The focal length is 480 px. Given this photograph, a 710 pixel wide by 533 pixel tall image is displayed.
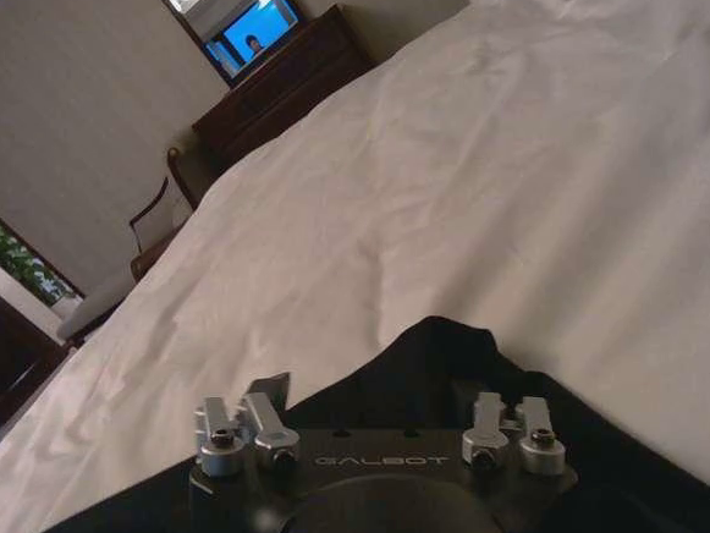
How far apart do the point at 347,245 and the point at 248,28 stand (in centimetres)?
322.0

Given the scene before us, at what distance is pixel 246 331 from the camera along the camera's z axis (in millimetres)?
443

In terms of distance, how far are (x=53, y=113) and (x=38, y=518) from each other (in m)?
3.96

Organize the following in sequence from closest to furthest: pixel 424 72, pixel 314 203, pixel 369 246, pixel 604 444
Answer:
pixel 604 444, pixel 369 246, pixel 314 203, pixel 424 72

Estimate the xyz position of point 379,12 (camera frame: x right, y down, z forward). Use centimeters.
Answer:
(15.8, -165.2, 314.4)

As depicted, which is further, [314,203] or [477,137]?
[314,203]

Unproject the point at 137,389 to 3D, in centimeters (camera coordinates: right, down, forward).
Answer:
(-22.4, 12.7, 48.1)

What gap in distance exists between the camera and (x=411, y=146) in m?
0.54

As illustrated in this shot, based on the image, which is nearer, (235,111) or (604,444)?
(604,444)

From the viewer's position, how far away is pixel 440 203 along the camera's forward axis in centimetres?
39.4

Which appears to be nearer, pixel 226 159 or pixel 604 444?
pixel 604 444

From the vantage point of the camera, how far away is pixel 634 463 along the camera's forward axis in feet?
0.49

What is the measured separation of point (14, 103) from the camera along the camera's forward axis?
348.4 cm

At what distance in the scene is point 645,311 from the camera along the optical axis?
18.6 centimetres

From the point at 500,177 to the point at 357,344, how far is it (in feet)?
0.55

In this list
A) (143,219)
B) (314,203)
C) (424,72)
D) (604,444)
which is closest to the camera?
(604,444)

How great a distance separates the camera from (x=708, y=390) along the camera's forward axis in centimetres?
15.3

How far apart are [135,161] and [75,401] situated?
3524mm

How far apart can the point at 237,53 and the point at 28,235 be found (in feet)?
8.02

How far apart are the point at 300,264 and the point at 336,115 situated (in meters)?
0.65

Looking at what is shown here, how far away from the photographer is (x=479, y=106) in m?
0.50

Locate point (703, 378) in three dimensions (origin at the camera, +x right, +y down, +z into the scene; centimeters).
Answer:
(11.3, 3.6, 15.6)

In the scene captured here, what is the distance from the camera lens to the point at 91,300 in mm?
3522
